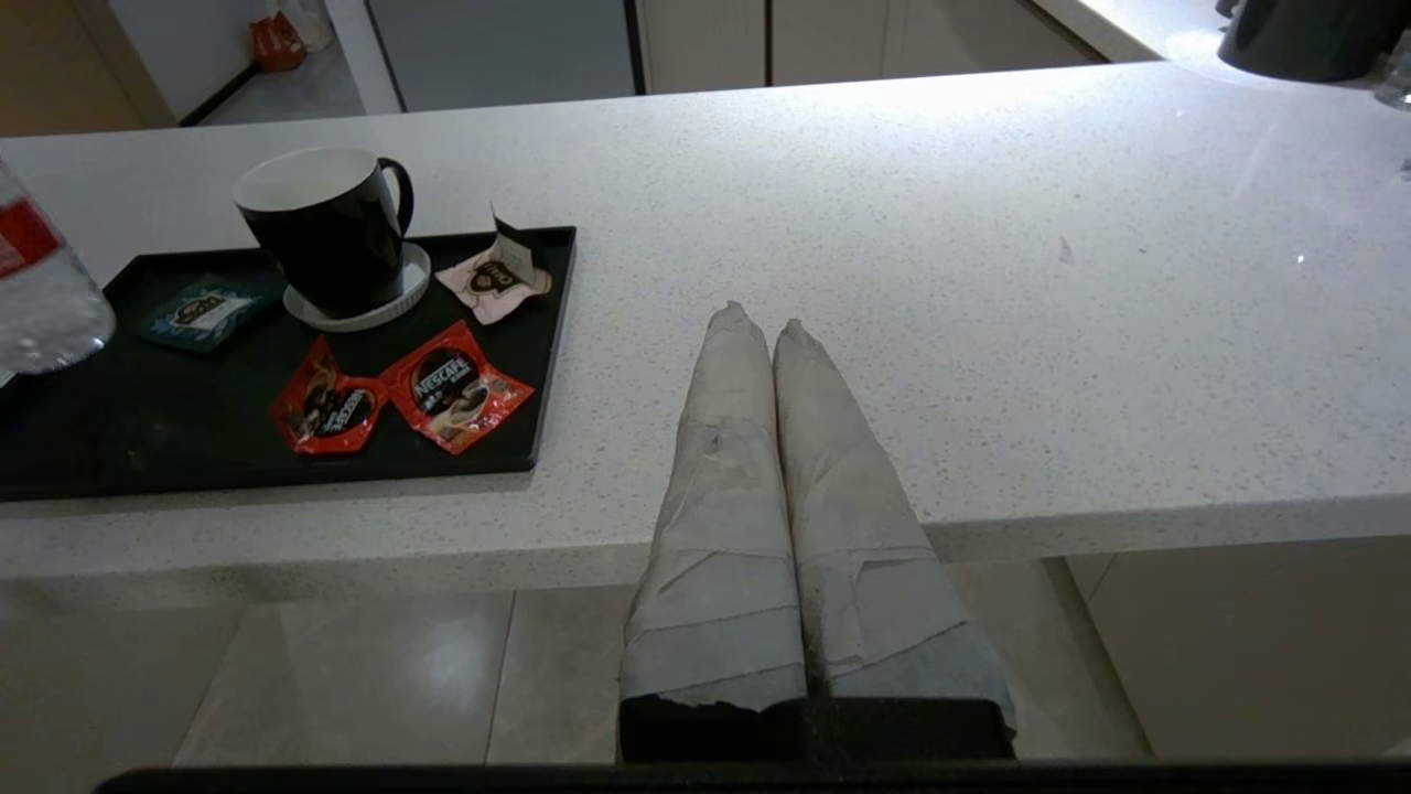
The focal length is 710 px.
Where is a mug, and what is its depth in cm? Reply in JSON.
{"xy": [325, 218], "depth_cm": 43.1}
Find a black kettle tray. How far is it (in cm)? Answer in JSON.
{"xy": [139, 422], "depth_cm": 41.2}
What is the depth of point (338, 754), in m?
1.096
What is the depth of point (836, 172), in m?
0.591
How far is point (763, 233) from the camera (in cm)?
53.0
